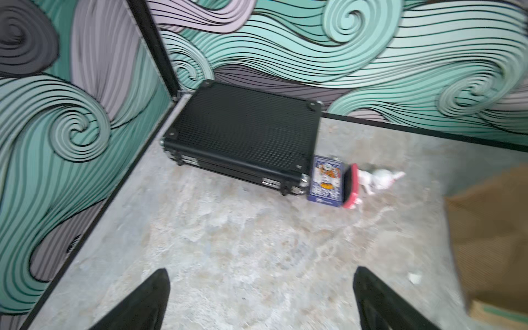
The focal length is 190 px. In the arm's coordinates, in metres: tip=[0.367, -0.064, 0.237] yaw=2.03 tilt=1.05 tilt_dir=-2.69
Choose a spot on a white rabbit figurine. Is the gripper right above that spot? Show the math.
White rabbit figurine: at (382, 178)
Spot straight below the gripper: (260, 289)
Gap right in the picture ≈ 0.226 m
Gap up in the picture ≈ 0.162 m
Picture right, in the arm's axes = (cos(yaw), sin(yaw)) = (cos(2.03), sin(2.03)) = (-0.443, 0.896)
Picture up, in the arm's axes = (-sin(yaw), cos(yaw)) = (-0.896, -0.443)
Move = gap right * picture right + gap up * picture up = 0.226 * (-0.443, 0.896) + 0.162 * (-0.896, -0.443) = (-0.245, 0.131) m
Goal = tip + move = (0.367, -0.064) + (-0.245, 0.131) = (0.122, 0.067) m
Distance to move = sqrt((-0.245)^2 + 0.131^2) = 0.278 m
Lined up (within 0.02 m)? 0.278 >= 0.02, so no
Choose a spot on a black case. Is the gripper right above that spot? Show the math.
Black case: at (244, 133)
Spot straight below the gripper: (260, 289)
Gap right in the picture ≈ -0.029 m
Gap up in the picture ≈ 0.245 m
Picture right, in the arm's axes = (cos(yaw), sin(yaw)) = (cos(2.03), sin(2.03)) = (-0.443, 0.896)
Picture up, in the arm's axes = (-sin(yaw), cos(yaw)) = (-0.896, -0.443)
Move = gap right * picture right + gap up * picture up = -0.029 * (-0.443, 0.896) + 0.245 * (-0.896, -0.443) = (-0.207, -0.135) m
Goal = tip + move = (0.367, -0.064) + (-0.207, -0.135) = (0.160, -0.199) m
Distance to move = sqrt((-0.207)^2 + (-0.135)^2) = 0.247 m
Lined up (within 0.02 m)? 0.247 >= 0.02, so no
